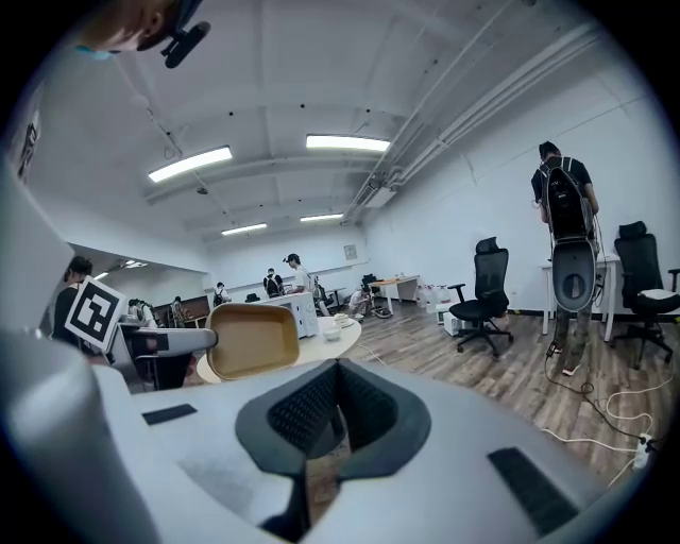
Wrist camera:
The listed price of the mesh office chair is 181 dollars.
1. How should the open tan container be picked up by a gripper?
Pinch it gently by one of its side walls and keep it level so it doesn't tip.
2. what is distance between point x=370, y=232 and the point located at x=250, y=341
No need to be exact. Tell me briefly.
~5.6 m
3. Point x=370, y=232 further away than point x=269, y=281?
Yes.
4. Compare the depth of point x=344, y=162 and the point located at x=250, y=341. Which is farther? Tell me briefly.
It would be point x=344, y=162.
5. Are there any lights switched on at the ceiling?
Yes, several long ceiling lights are on.
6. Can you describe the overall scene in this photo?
A fisheye view shows a large white-walled room with a wood-look floor, where several people are standing or working around tables. Black office chairs and cables are on the right, and the jaws of a gripper are in the foreground.
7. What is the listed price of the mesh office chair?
181 dollars
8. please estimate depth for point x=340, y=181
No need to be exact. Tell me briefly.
The depth is 3.6 m.
